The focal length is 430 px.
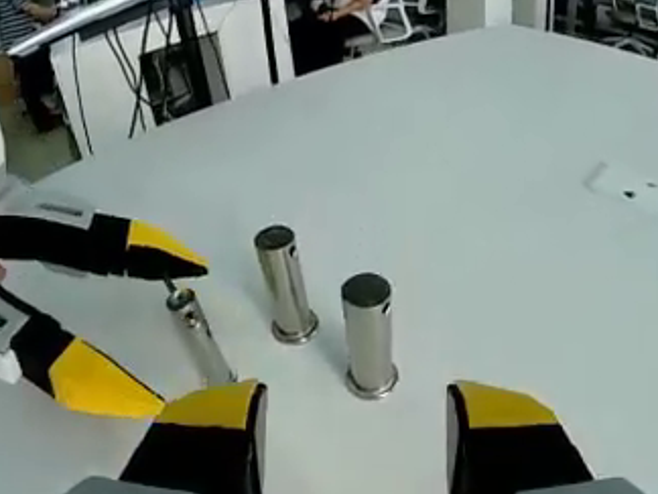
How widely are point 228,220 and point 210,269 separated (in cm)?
5.7

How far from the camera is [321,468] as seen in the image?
0.569 feet

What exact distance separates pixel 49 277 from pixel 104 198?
116mm

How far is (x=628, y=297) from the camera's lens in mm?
220

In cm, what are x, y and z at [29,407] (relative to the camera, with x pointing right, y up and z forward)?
(-17.5, -10.1, 19.7)

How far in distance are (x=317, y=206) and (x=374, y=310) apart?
18.0cm

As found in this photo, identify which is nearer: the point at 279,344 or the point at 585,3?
the point at 279,344

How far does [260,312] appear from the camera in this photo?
25.3 cm

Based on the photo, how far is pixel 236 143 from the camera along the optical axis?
44.1 cm

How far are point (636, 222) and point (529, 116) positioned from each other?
0.208 m

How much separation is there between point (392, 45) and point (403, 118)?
89.96 inches

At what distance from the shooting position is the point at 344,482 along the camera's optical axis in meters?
0.167

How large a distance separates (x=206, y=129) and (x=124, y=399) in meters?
0.410

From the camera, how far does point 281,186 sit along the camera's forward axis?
1.188 feet

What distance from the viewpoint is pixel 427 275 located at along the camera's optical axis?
26.1 cm

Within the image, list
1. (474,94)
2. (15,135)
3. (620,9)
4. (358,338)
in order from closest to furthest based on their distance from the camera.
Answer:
1. (358,338)
2. (474,94)
3. (15,135)
4. (620,9)

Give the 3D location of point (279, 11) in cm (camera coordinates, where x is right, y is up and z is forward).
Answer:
(-25.2, 116.1, 190.1)

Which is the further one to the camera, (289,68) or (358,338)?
(289,68)

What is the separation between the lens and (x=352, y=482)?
166 millimetres

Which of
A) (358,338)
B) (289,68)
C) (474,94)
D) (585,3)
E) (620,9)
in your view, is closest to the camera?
(358,338)

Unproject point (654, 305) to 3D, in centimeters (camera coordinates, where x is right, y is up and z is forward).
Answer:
(20.1, -4.3, 21.0)

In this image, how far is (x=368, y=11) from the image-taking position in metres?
2.175

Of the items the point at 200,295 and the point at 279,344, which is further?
the point at 200,295
